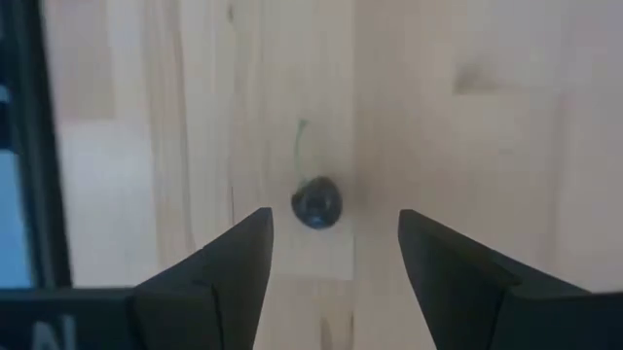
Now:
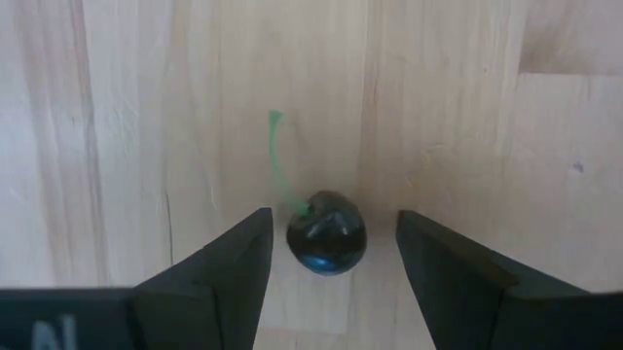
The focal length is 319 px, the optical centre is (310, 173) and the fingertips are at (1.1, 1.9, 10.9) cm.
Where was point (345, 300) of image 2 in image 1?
[350, 254]
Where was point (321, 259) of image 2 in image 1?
[317, 217]
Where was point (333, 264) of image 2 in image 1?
[323, 221]
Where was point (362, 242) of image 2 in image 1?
[340, 206]
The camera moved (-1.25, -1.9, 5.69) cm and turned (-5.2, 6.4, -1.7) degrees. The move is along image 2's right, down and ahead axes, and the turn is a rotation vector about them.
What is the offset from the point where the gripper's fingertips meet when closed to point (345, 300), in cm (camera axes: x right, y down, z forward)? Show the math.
Match in image 1: (350, 254)
Lens distortion: small
Corrected for the turn = (350, 254) rotated by (5.2, -6.4, 1.7) degrees = (312, 224)
Shift in y = 224 - 300 = -76 px
Pixels from centre = 224 - 173 = 51 px
Depth = (focal length × move down - pixels from centre × move ahead) / shift = (319 × (-1.9) - 51 × 5.69) / (-76) = (-606.1 - 290.19) / (-76) = -896.29 / (-76) = 11.8 cm
Right of the camera = (x - centre x) × depth / focal length = (345 - 310) × 11.8 / 319 = 1.3 cm
Down from the camera = (y - centre y) × depth / focal length = (300 - 173) × 11.8 / 319 = 4.7 cm
From the fingertips = (right, down, depth) - fingertips = (1.3, 4.7, 11.8) - (1.1, 1.9, 10.9) = (0.2, 2.8, 0.9) cm
Between the fingers? no
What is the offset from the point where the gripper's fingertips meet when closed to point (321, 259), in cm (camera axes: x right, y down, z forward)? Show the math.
Match in image 1: (317, 217)
Lens distortion: small
Corrected for the turn = (317, 217) rotated by (5.2, -6.4, 1.7) degrees = (280, 188)
Shift in y = 188 - 259 = -71 px
Pixels from centre = 188 - 173 = 15 px
Depth = (focal length × move down - pixels from centre × move ahead) / shift = (319 × (-1.9) - 15 × 5.69) / (-71) = (-606.1 - 85.35) / (-71) = -691.45 / (-71) = 9.7 cm
Right of the camera = (x - centre x) × depth / focal length = (321 - 310) × 9.7 / 319 = 0.3 cm
Down from the camera = (y - centre y) × depth / focal length = (259 - 173) × 9.7 / 319 = 2.6 cm
From the fingertips = (right, down, depth) - fingertips = (0.3, 2.6, 9.7) - (1.1, 1.9, 10.9) = (-0.8, 0.7, -1.2) cm
Between the fingers? yes
